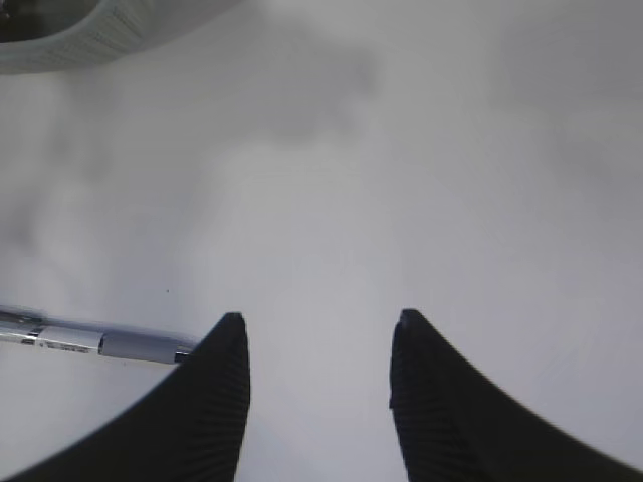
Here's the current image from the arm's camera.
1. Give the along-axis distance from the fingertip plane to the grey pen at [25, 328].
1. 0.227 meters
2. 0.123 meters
2
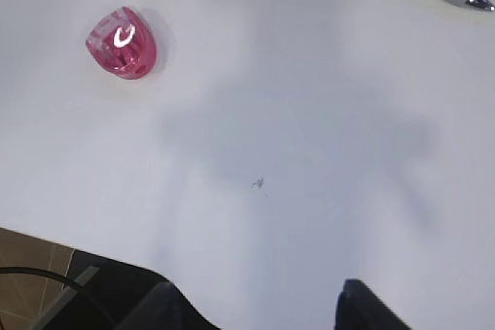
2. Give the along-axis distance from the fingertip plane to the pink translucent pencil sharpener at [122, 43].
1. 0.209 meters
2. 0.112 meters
1
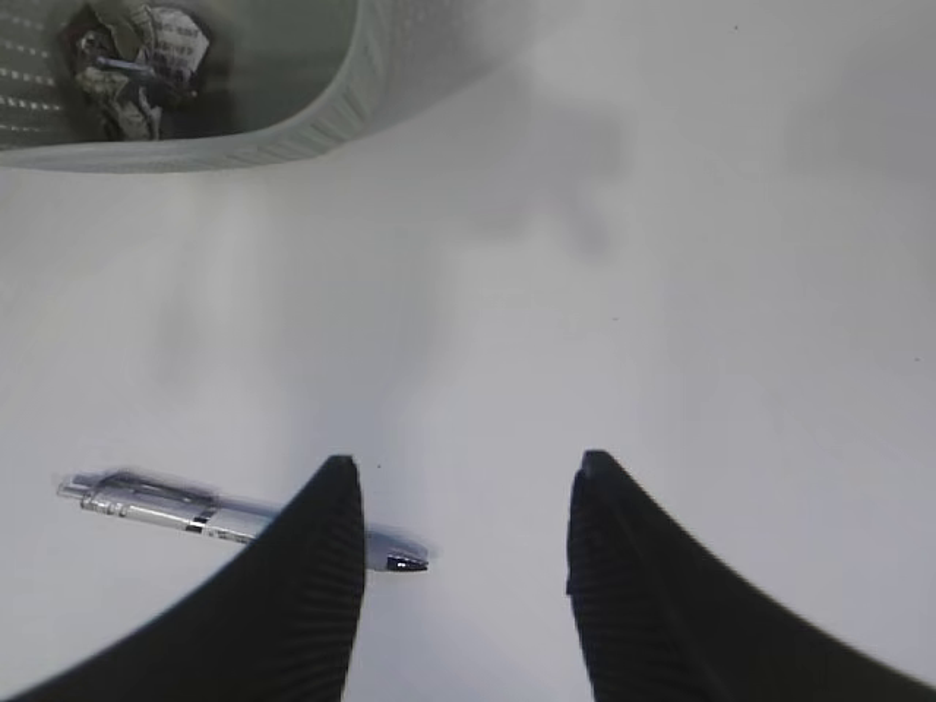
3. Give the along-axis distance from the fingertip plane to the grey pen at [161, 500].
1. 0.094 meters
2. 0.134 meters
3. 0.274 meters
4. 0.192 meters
2
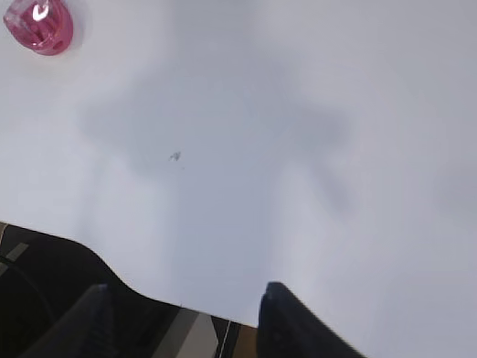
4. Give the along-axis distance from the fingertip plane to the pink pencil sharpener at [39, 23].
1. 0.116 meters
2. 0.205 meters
2
